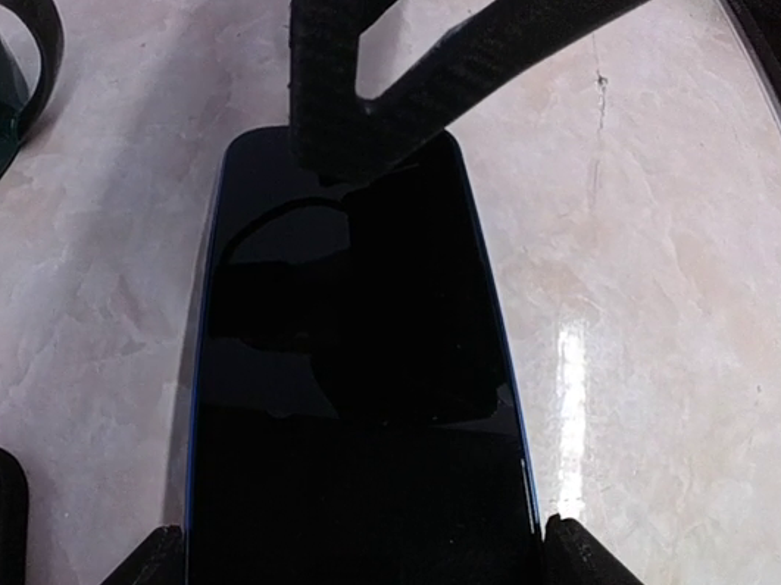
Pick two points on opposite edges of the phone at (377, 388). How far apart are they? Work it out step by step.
True size ≈ 6.9 cm
Opposite edges: (196, 388), (515, 388)
Apparent size = 515 − 196 = 319 px
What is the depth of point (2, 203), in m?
0.154
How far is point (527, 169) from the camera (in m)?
0.157
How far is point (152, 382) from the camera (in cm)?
13.0
